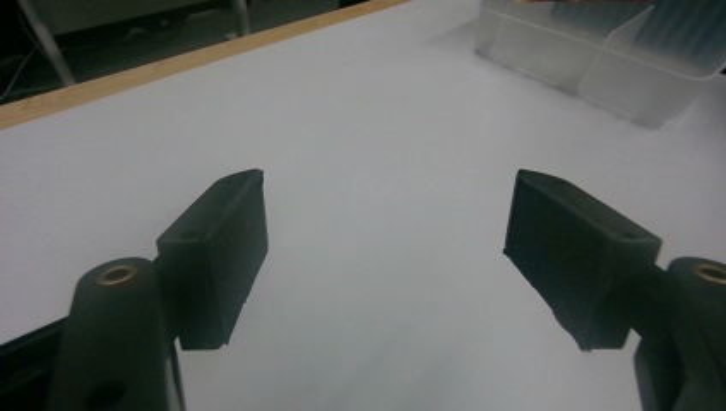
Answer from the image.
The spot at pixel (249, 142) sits 29.4 centimeters from the camera.
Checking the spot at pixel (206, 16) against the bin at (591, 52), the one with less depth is the bin at (591, 52).
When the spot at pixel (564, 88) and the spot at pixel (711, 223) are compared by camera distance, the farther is the spot at pixel (564, 88).
